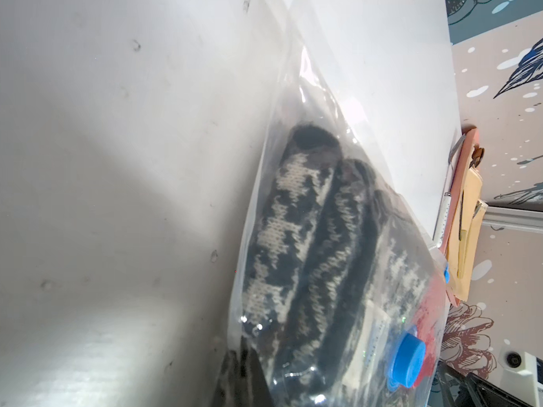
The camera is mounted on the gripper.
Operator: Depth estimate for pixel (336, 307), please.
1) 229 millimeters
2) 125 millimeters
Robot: 2
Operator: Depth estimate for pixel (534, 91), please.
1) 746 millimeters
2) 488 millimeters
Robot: 2
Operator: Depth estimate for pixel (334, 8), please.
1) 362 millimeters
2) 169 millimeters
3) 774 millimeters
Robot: 2
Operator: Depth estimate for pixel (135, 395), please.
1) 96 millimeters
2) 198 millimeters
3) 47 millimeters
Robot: 1
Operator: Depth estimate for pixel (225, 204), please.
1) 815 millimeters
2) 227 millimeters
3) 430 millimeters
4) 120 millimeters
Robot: 4
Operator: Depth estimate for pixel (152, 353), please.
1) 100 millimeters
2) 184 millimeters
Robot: 1
